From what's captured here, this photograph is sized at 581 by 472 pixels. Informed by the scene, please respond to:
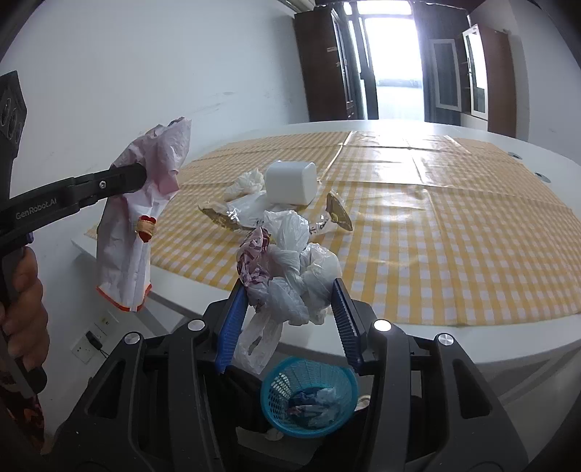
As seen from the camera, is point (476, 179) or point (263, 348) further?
point (476, 179)

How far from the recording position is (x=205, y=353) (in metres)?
0.066

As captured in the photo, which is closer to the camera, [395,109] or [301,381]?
[301,381]

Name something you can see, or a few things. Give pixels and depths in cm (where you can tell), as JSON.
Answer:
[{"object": "white table", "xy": [472, 338]}, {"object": "yellow checked cloth", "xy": [454, 236], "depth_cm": 20.9}, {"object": "orange hem", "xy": [115, 299], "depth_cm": 12.0}, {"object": "blue mesh basket", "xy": [309, 396]}]

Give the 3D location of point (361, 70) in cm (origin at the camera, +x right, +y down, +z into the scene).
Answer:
(107.9, -236.3, 255.5)

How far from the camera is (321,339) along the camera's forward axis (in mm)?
151

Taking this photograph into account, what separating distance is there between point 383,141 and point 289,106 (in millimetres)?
1550

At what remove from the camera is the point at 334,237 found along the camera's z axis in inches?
9.92

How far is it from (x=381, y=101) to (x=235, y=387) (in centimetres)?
370.6

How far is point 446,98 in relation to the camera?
6.819 ft

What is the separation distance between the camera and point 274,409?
50.7 cm

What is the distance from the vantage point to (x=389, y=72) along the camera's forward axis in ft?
8.141

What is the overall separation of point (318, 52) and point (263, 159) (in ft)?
6.924

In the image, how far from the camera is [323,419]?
0.552 m

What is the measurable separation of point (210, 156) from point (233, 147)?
0.102m

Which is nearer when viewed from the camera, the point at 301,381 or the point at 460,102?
the point at 301,381

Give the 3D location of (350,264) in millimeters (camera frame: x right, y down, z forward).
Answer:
(61, 34, 211)

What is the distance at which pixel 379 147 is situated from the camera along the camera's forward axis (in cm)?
53.8
